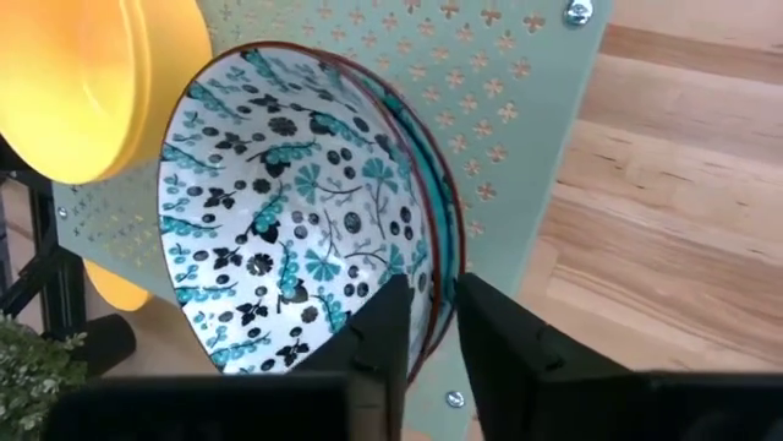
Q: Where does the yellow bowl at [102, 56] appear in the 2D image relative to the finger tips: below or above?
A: above
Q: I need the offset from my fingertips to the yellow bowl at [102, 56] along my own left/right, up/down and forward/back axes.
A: 172 millimetres left, 65 millimetres up, 135 millimetres forward
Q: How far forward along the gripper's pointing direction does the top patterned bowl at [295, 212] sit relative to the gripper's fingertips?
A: about 68 millimetres
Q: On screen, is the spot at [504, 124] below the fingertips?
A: no
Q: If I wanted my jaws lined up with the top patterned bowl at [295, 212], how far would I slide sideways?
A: 56 millimetres left
